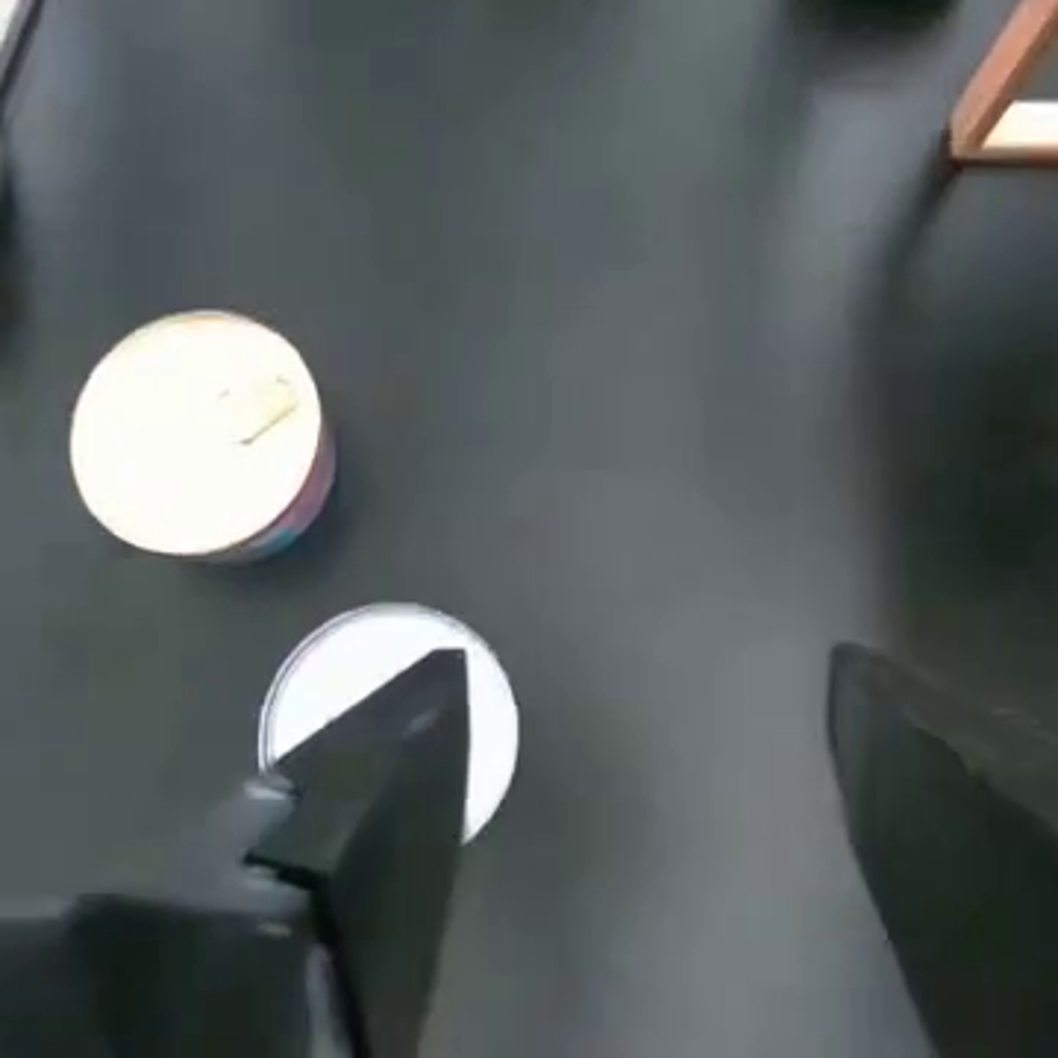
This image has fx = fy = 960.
| breadth of the white-lidded tin at (201, 454) | 9 cm. |
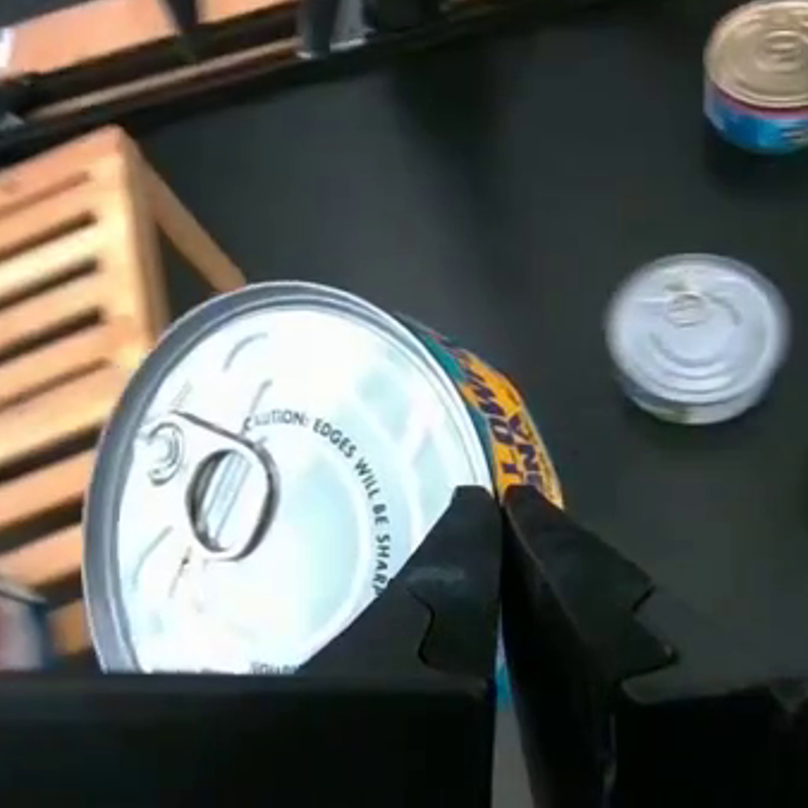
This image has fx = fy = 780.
| breadth of the silver-lidded tin at (699, 309) | 9 cm. |
